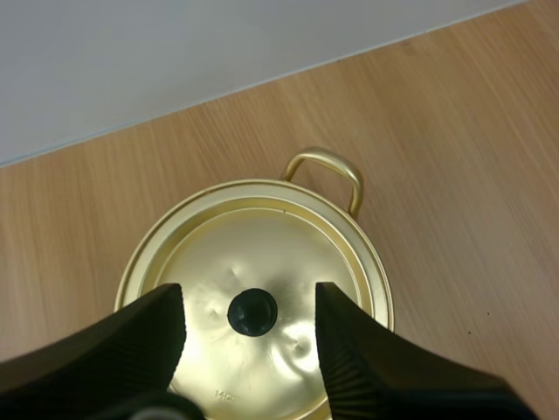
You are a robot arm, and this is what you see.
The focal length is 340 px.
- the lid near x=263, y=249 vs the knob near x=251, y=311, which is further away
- the lid
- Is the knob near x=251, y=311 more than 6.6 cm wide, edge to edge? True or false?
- false
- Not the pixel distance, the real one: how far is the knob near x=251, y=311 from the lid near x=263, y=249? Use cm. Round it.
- 4 cm
